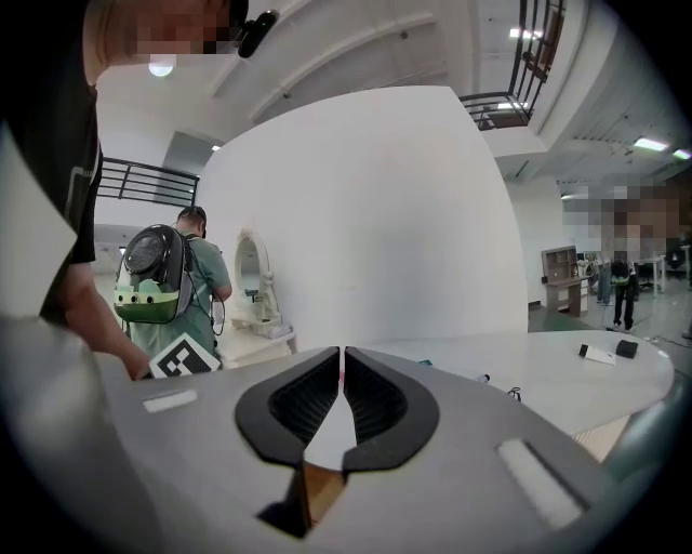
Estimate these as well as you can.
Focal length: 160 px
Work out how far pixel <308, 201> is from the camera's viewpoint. ~37.6 inches
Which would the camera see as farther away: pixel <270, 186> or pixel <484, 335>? pixel <270, 186>
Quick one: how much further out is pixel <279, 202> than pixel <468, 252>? ~20.6 inches
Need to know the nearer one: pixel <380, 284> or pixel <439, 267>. pixel <439, 267>
